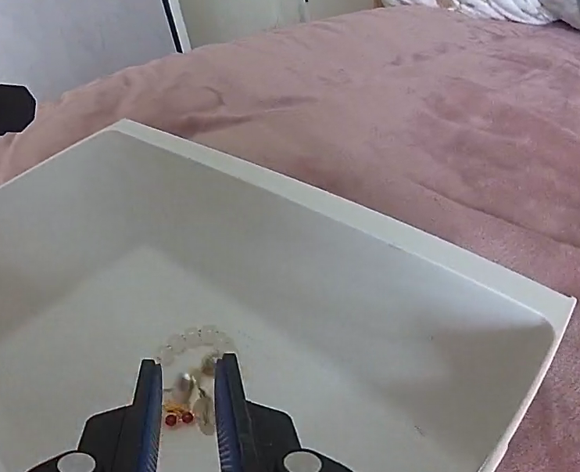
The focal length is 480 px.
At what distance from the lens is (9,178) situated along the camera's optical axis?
1.383 feet

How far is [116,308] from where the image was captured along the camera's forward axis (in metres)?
0.303

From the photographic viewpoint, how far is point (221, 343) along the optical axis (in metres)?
0.274

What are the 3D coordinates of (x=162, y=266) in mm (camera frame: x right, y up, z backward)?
(-89, -22, -331)

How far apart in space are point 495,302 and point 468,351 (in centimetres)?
2.9

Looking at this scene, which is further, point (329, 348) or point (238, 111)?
point (238, 111)

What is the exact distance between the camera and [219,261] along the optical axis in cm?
28.6

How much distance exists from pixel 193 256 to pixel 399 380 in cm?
15.6

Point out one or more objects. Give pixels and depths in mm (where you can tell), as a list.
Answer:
- pearl earrings [193,394]
- white bracelet [189,339]
- tray [345,206]: 207 mm

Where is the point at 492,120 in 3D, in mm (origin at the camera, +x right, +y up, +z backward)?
(216, 117, -460)

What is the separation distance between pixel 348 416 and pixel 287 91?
38.4cm

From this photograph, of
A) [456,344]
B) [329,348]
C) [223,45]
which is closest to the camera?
[456,344]

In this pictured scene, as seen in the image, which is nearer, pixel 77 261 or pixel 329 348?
pixel 329 348

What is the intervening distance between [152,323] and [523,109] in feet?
1.442

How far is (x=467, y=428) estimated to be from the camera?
198mm

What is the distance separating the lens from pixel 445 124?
46.0cm

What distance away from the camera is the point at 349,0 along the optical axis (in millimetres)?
2137

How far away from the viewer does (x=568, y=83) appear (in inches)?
20.56
